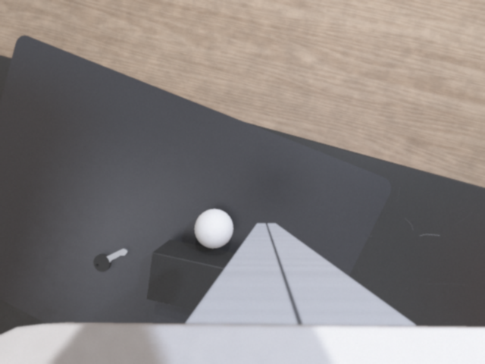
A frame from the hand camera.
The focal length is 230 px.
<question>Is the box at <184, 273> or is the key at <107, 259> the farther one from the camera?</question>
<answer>The key.</answer>
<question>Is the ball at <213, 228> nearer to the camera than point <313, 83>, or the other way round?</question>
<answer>The ball at <213, 228>.</answer>
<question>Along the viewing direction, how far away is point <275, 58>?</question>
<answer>956mm.</answer>
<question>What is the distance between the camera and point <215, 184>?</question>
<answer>252mm.</answer>
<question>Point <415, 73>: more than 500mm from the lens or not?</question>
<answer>Yes.</answer>
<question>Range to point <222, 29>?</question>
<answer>974mm.</answer>
